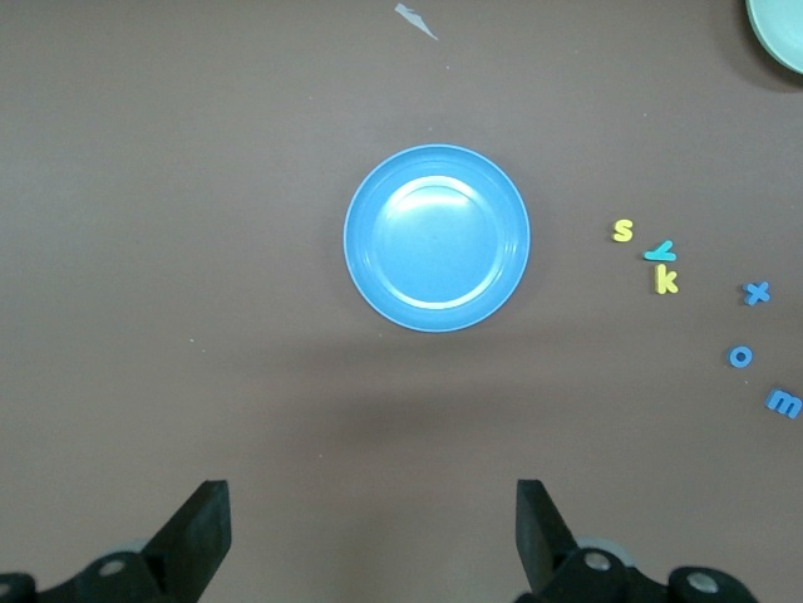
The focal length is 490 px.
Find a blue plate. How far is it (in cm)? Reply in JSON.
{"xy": [436, 233], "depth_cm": 52.9}
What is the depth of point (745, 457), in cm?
57.2
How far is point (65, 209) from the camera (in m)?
0.54
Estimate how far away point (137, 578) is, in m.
0.10
